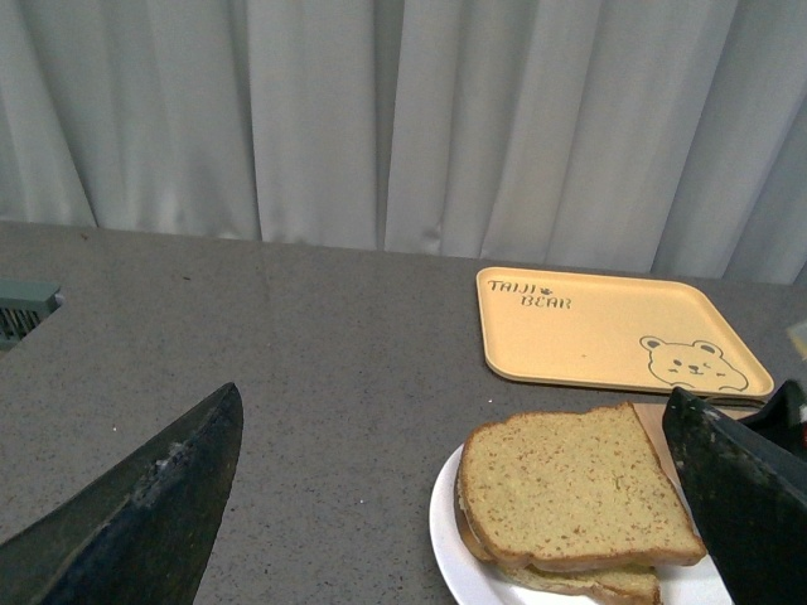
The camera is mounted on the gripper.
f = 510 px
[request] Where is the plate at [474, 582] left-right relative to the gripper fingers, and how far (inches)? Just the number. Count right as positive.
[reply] 1.4
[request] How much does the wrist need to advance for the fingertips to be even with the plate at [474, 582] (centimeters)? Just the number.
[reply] 10.8
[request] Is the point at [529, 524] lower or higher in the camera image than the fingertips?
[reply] lower
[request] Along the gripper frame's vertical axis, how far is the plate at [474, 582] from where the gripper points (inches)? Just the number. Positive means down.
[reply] 9.5
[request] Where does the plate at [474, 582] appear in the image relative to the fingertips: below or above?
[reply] below
